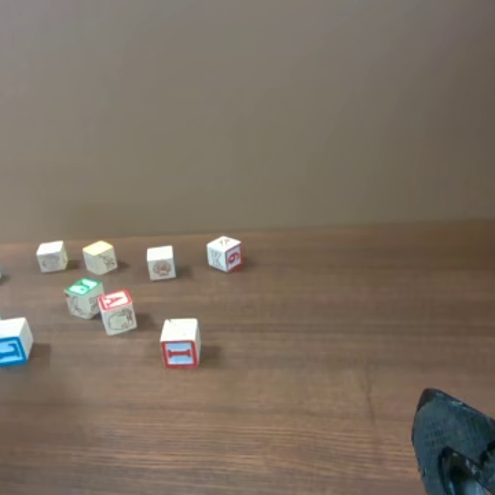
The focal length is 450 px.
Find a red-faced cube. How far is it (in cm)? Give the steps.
Position in the image: (116, 303)
Edges: (112, 293), (122, 332)
Apparent size = √((122 − 112)² + (332 − 293)²) = 40 px
Physical size ≈ 3.9 cm
Depth = focal length × physical size / apparent size = 450 × 3.9 / 40 = 43.9 cm
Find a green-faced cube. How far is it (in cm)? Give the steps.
Position in the image: (83, 293)
Edges: (77, 315), (87, 278)
Apparent size = √((87 − 77)² + (315 − 278)²) = 38 px
Physical size ≈ 4.0 cm
Depth = focal length × physical size / apparent size = 450 × 4.0 / 38 = 47.4 cm
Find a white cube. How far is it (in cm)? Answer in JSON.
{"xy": [52, 256], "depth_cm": 56.6}
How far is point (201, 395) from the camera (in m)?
0.352
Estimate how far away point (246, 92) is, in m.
0.549
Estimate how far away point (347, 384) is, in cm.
34.7
